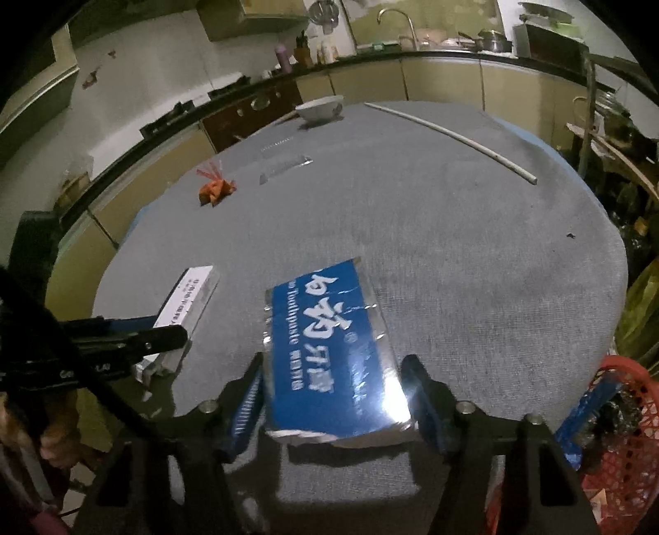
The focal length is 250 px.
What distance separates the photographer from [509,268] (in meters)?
0.151

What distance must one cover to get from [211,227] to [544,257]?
1.212 ft

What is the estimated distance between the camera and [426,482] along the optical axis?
91mm

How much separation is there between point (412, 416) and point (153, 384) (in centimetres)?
20.9

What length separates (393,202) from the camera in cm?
23.4

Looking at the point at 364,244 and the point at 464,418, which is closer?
the point at 464,418

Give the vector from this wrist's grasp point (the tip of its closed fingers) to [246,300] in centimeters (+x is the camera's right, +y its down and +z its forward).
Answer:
(-7.3, -2.8, 7.2)

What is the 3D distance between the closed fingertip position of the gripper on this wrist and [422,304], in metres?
0.068

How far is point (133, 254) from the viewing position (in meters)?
0.359

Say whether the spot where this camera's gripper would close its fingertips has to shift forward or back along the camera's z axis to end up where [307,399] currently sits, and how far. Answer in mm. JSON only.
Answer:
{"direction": "back", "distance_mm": 41}

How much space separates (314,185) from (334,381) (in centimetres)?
26.6

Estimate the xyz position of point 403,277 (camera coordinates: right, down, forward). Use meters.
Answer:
(0.049, -0.009, 0.174)

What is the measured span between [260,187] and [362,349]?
32.5 cm

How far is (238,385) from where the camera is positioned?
3.49 inches

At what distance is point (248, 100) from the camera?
27.73 inches

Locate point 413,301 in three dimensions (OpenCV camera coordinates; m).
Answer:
(0.052, 0.007, 0.160)

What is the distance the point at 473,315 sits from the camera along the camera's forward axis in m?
0.140

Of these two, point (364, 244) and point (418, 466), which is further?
point (364, 244)

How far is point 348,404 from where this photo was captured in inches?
3.35

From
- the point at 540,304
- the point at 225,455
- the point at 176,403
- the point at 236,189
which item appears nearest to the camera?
the point at 225,455

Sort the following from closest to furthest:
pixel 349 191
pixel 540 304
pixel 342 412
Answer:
pixel 342 412
pixel 540 304
pixel 349 191

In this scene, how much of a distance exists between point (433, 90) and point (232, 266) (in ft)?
4.649

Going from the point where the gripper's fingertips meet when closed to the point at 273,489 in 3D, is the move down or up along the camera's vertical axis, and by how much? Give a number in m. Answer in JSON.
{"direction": "down", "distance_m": 0.074}

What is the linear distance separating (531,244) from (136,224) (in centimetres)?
72.3

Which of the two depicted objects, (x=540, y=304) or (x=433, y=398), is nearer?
(x=433, y=398)

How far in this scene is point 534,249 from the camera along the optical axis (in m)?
0.153

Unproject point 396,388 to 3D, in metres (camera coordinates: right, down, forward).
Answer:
(0.023, 0.036, 0.086)
